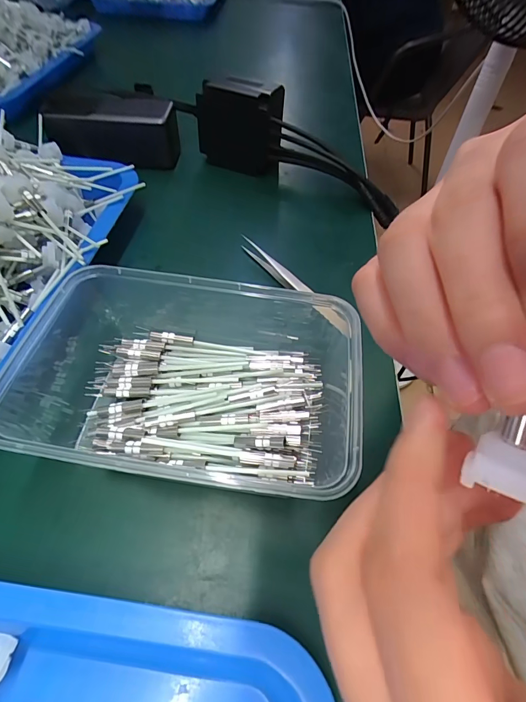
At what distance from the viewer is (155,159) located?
0.399 m

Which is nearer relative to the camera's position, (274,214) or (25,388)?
(25,388)

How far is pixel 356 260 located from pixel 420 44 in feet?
4.983

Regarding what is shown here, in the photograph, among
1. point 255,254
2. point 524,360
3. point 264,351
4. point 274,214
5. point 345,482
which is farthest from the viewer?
point 274,214

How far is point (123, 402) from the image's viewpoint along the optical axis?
223 millimetres

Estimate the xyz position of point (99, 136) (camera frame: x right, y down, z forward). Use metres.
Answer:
(-0.167, -0.219, 0.378)

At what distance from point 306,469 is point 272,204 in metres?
0.288

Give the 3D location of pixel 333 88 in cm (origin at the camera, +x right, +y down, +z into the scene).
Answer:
(12.2, -45.1, 63.8)

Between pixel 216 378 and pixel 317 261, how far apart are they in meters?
0.157

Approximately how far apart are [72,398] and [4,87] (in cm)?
45.2

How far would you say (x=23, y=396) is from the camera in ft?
0.791

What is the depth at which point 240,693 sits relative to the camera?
0.511 ft

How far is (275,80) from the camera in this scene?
65.0 centimetres

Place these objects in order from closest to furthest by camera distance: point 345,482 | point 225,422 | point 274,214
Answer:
point 345,482
point 225,422
point 274,214

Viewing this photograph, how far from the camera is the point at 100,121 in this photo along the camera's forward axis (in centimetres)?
36.5

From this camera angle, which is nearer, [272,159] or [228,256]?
[228,256]

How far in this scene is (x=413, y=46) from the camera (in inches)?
51.87

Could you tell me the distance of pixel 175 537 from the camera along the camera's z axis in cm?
19.1

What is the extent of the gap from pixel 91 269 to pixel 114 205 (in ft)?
0.398

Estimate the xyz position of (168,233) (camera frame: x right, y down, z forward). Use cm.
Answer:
(-8.8, -10.9, 34.7)

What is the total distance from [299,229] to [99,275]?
0.676 ft

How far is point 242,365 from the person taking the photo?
23.2 cm

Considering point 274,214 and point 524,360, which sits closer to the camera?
point 524,360
